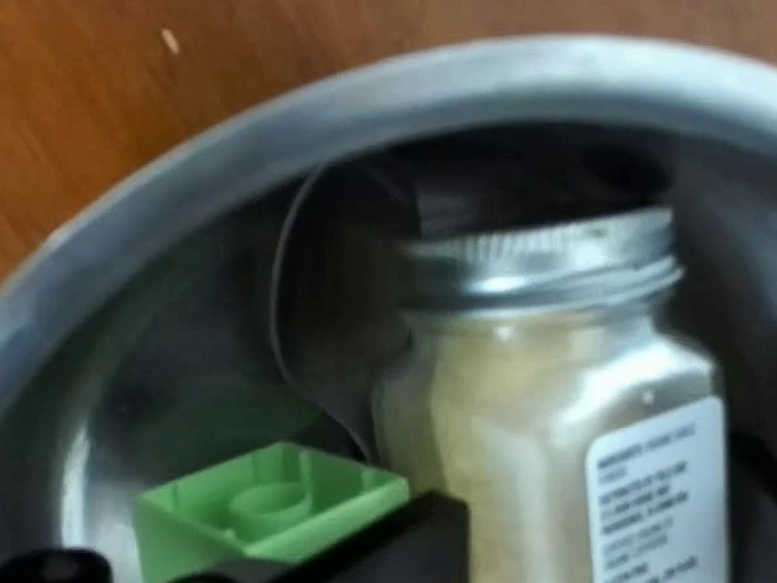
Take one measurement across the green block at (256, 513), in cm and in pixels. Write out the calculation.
Actual span ~ 4.1 cm
Endpoints: (137, 553), (383, 471)
Span in the image = sqrt((383 - 137)**2 + (553 - 471)**2) = 259 px
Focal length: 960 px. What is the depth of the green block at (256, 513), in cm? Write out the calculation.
Depth = focal length * actual span / span in the image = 960 * 4.1 / 259 = 15.2 cm
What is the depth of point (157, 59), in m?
0.158
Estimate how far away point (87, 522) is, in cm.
17.3
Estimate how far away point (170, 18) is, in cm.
15.7
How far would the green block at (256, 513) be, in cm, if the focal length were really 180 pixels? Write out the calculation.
Depth = focal length * actual span / span in the image = 180 * 4.1 / 259 = 2.8 cm
